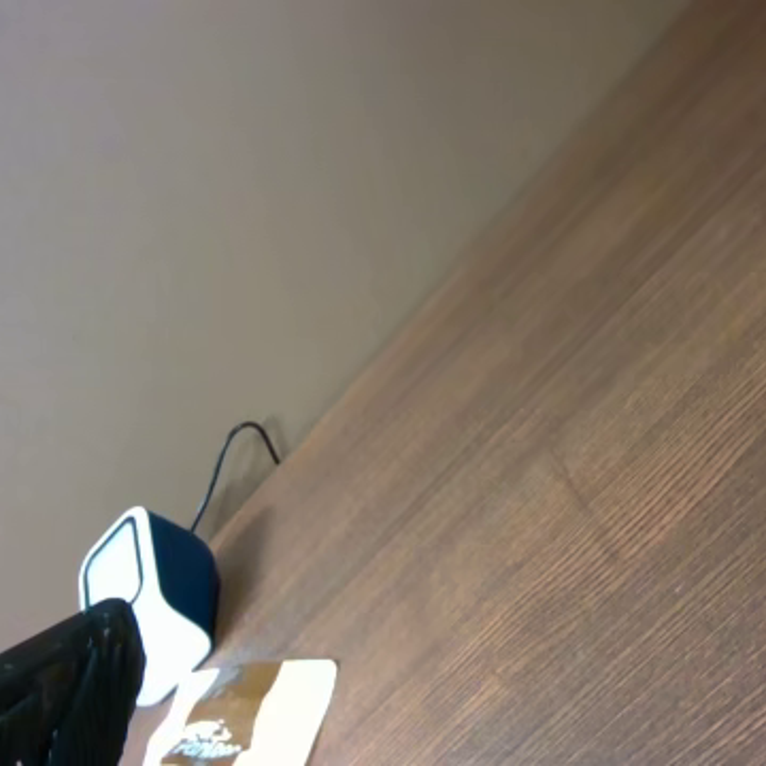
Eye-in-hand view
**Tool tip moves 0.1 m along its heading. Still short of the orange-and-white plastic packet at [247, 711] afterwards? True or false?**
true

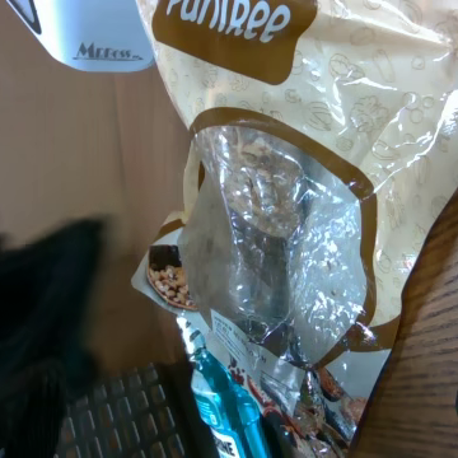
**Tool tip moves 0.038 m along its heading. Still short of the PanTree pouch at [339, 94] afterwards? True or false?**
false

